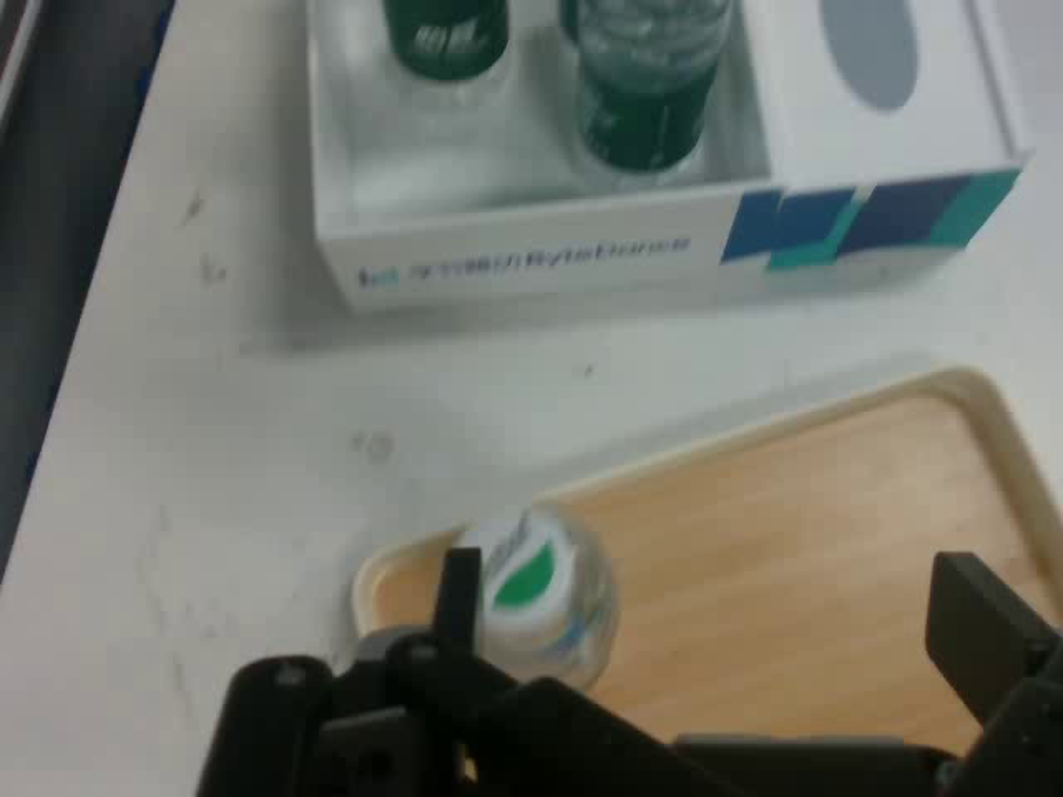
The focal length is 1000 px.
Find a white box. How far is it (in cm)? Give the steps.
Pixel: (842, 150)
Edges: (314, 154), (1028, 154)
Span in the image = 1028 − 314 = 714 px
Real span ≈ 30.4 cm
Distance from the camera = focal length × real span / span in the image = 1000 × 30.4 / 714 = 42.6 cm
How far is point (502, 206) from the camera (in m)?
0.507
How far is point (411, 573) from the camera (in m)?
0.449
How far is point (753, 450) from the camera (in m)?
0.463
